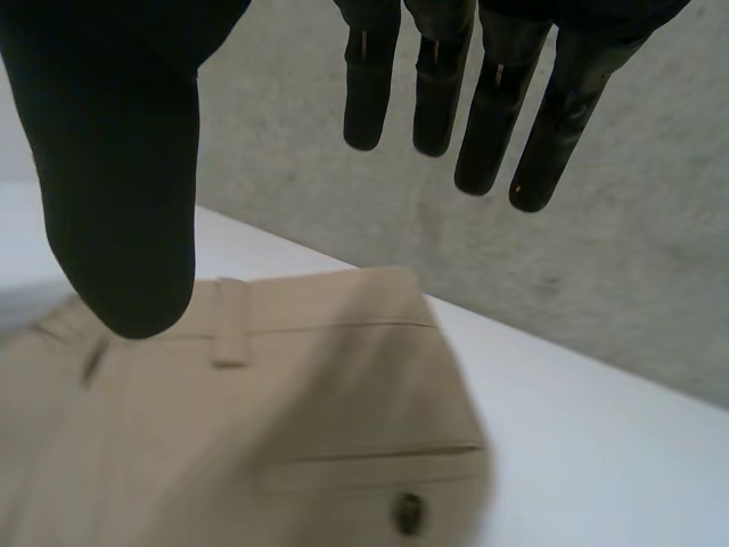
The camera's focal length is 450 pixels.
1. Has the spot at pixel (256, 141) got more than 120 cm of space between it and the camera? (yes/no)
no
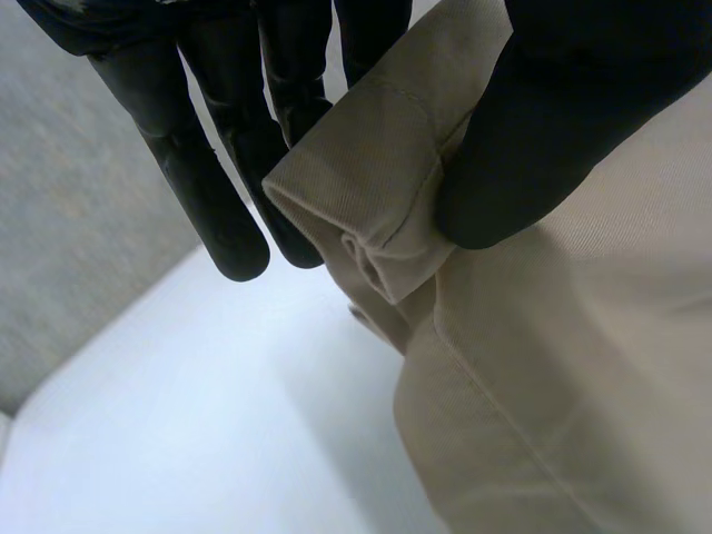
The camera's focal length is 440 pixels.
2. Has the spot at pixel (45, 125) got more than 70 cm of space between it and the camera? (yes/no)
no
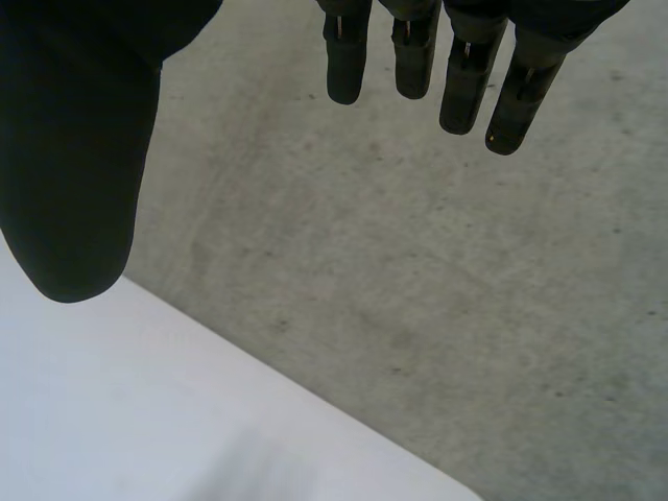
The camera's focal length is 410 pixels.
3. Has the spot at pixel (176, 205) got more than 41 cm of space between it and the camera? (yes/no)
yes
